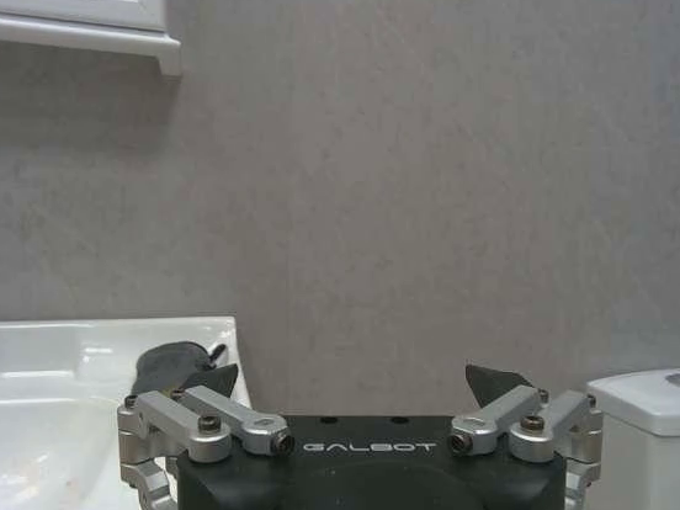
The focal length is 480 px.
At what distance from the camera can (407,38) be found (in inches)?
31.74

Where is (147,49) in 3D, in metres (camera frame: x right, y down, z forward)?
(-0.244, -0.260, 0.605)

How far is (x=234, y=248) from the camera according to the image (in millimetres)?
757

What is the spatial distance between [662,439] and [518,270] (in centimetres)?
36.2

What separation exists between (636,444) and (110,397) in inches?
33.53

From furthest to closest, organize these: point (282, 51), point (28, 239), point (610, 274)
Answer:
point (610, 274) → point (282, 51) → point (28, 239)

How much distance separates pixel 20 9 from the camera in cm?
55.2

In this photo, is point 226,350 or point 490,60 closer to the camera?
point 226,350

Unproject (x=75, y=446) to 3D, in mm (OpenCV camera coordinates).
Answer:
(-316, 229, 560)

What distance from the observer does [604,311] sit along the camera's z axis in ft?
3.170

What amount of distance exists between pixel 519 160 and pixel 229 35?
542mm

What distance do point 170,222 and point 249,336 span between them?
0.219 meters

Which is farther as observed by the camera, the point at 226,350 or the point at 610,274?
the point at 610,274

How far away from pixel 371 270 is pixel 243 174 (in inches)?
10.46

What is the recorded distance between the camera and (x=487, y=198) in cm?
87.4

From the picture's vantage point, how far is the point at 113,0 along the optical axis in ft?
1.895

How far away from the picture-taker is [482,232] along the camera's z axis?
0.877m

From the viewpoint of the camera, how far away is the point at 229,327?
72.3cm

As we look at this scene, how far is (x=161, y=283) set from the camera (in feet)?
2.394

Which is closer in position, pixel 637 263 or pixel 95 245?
pixel 95 245

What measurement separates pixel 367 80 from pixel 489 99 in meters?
0.229

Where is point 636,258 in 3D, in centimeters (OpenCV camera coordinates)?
(59.7, 0.6, 97.8)

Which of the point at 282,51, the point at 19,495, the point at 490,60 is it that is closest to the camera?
the point at 19,495
